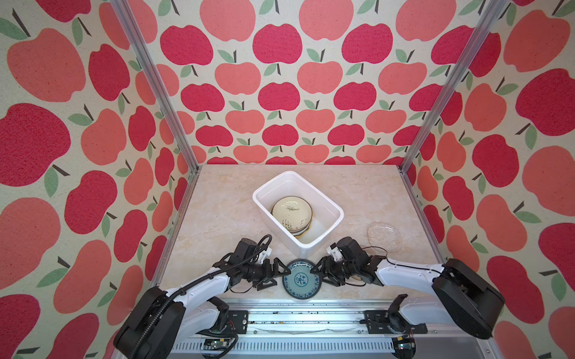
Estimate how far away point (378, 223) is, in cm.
99.4
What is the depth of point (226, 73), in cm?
89.0
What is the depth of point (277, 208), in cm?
99.2
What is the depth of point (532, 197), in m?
0.603
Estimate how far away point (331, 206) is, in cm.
86.1
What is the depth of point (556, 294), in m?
0.552
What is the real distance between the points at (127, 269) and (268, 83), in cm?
88.0
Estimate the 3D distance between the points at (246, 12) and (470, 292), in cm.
102.0
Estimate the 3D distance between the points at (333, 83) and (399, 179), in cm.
62.2
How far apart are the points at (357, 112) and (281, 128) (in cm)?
36.6
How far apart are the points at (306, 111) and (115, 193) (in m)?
0.808
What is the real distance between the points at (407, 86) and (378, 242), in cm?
67.9
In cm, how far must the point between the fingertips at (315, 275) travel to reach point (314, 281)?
2.3
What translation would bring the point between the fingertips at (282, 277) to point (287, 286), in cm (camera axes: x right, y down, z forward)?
1.8, 3.7, 1.3
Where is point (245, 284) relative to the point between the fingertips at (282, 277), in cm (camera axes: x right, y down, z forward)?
-14.4, 3.5, 2.6
